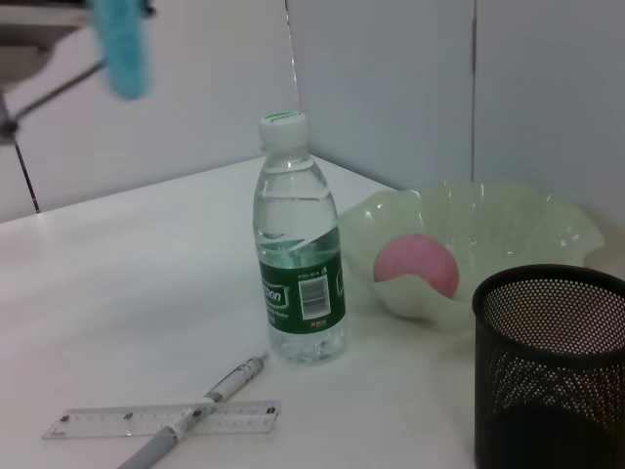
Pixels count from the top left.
<question>What depth does the camera see the surface at (17, 173) at?
(1) 36 centimetres
(2) 78 centimetres
(3) 17 centimetres
(4) 167 centimetres</question>
<answer>2</answer>
<question>What depth does the camera see the bottle at (298, 254) at?
(1) 20 centimetres
(2) 10 centimetres
(3) 40 centimetres</question>
<answer>3</answer>
<question>What depth does the camera see the pink peach at (417, 266) at?
(1) 28 centimetres
(2) 119 centimetres
(3) 74 centimetres
(4) 45 centimetres</question>
<answer>4</answer>
<question>What depth does the camera see the surface at (241, 189) at?
(1) 39 centimetres
(2) 81 centimetres</question>
<answer>2</answer>
<question>What depth does the camera see the surface at (268, 429) at?
(1) 38 centimetres
(2) 57 centimetres</question>
<answer>1</answer>
<question>What depth does the camera see the green fruit plate at (488, 230) at?
(1) 56 centimetres
(2) 121 centimetres</question>
<answer>1</answer>
<question>How far into the scene is the surface at (306, 35), counting from the camera?
(1) 123 centimetres
(2) 84 centimetres</question>
<answer>2</answer>
